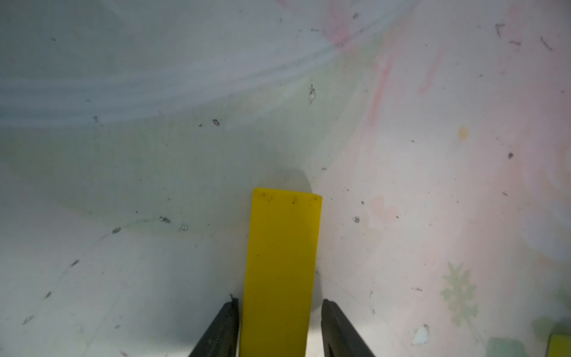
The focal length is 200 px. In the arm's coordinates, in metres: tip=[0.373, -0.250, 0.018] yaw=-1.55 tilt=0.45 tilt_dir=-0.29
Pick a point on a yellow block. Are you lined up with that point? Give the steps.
Yellow block: at (283, 262)
Going straight down, the gripper lands at: (280, 303)
Error right in the image ~ -0.001 m
Error up in the image ~ 0.024 m
Image right, in the arm's axes = (cos(yaw), sin(yaw)) = (cos(-1.55), sin(-1.55)) = (0.021, -1.000)
Image up, in the arm's axes = (-sin(yaw), cos(yaw)) = (1.000, 0.021)
Move = error right * image right + error up * image up = -0.001 * (0.021, -1.000) + 0.024 * (1.000, 0.021) = (0.024, 0.002) m
Goal = tip + move = (0.373, -0.250) + (0.024, 0.002) = (0.397, -0.248) m
Length of the move = sqrt(0.024**2 + 0.002**2) = 0.024 m
Lined up (within 0.02 m)? 0.024 >= 0.02, so no
